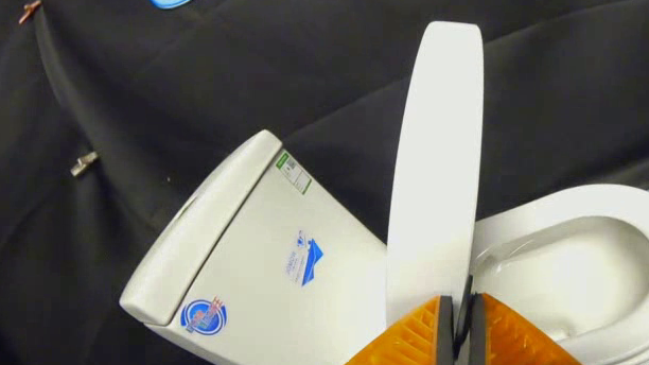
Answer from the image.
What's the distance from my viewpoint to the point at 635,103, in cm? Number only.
55.9
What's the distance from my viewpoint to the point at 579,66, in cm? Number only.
55.9
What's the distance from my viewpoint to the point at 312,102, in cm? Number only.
76.3
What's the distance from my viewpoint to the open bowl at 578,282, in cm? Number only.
43.5
